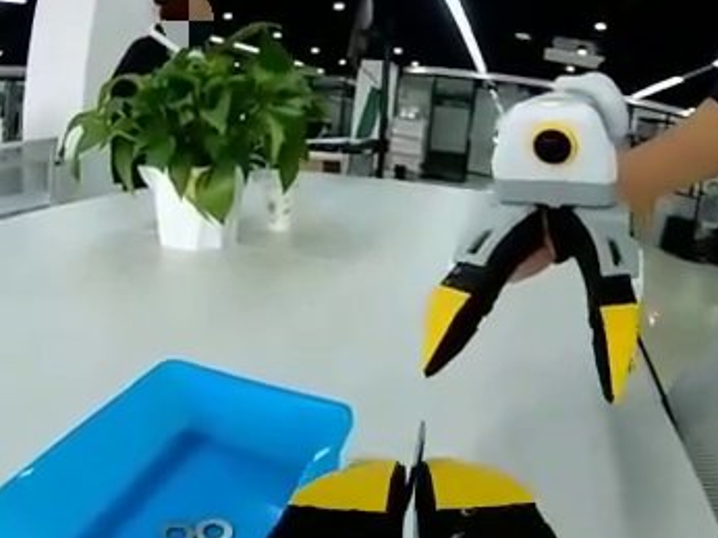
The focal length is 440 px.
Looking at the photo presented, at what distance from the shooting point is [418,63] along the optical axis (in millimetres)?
5357

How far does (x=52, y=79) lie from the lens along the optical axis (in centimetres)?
251.0

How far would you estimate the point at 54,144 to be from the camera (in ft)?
6.614

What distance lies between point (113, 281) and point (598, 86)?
21.23 inches

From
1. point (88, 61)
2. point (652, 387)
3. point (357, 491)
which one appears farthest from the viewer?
point (88, 61)

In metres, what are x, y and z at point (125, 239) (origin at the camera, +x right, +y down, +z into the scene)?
(-0.395, -0.047, 0.664)

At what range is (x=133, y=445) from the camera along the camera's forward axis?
0.207 meters

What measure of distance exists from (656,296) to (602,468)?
11.991 ft

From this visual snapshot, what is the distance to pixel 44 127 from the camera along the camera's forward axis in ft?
8.629

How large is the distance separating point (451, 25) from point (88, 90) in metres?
4.062

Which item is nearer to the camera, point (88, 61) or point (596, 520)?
point (596, 520)

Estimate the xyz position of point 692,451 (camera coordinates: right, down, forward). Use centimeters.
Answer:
(25.0, 14.4, 24.2)

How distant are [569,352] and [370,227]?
0.534 meters

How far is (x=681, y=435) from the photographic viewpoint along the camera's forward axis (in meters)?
0.263

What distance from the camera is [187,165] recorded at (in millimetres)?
526

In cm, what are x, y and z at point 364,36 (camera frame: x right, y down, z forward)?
(0.2, -101.3, 172.7)

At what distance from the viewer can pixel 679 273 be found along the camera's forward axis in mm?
3760

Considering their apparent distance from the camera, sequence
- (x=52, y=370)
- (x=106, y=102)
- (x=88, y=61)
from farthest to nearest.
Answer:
1. (x=88, y=61)
2. (x=106, y=102)
3. (x=52, y=370)

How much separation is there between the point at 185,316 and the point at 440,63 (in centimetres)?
569.7

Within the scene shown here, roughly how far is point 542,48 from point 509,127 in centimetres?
573.0

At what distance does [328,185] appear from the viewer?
4.639 feet

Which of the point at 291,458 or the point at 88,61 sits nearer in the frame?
the point at 291,458

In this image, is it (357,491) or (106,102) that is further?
(106,102)
